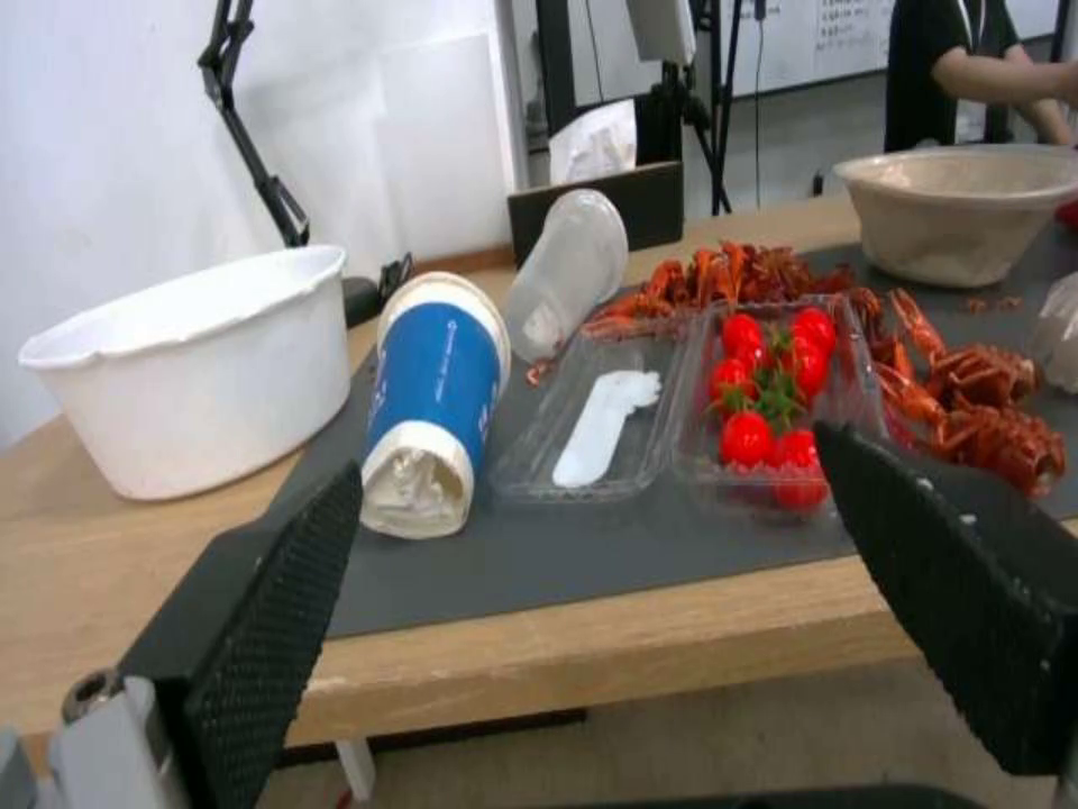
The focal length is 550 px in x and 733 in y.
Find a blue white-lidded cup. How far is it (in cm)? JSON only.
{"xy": [434, 398], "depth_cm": 29.8}
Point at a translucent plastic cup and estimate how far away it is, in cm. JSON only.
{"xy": [567, 269], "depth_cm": 49.7}
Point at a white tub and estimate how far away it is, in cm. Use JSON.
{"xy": [192, 358], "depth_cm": 35.2}
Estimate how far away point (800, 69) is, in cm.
236.8
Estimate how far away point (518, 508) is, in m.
0.313
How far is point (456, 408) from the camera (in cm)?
30.3
